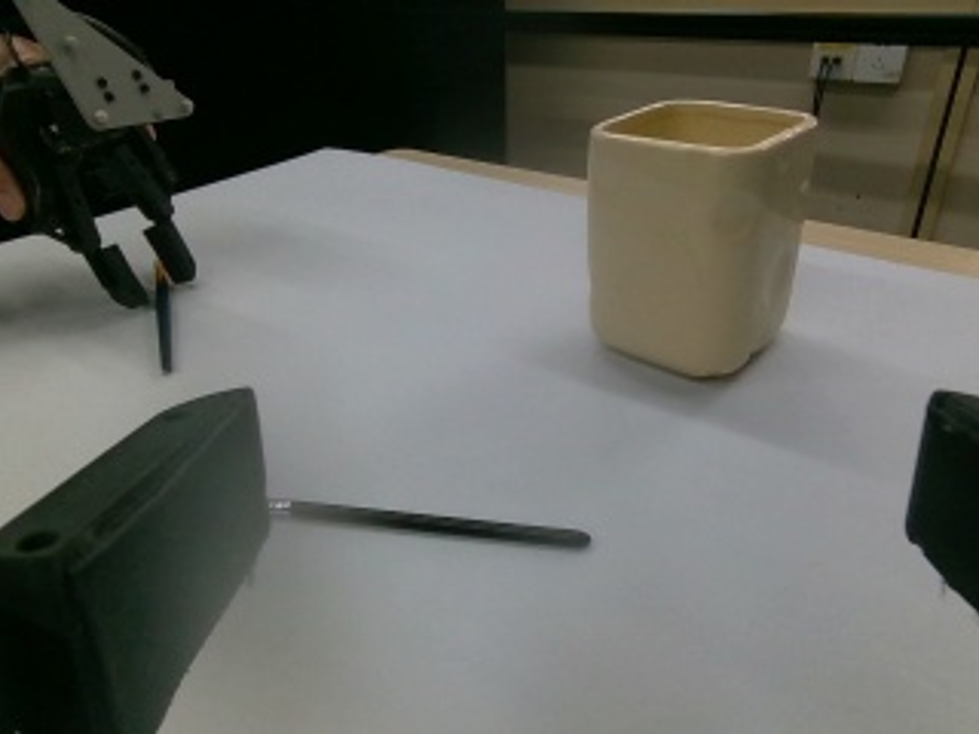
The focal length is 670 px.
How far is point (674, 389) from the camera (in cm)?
31.1
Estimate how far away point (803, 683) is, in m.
0.186
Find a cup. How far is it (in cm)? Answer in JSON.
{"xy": [699, 163], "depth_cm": 25.8}
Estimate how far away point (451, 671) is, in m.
0.195
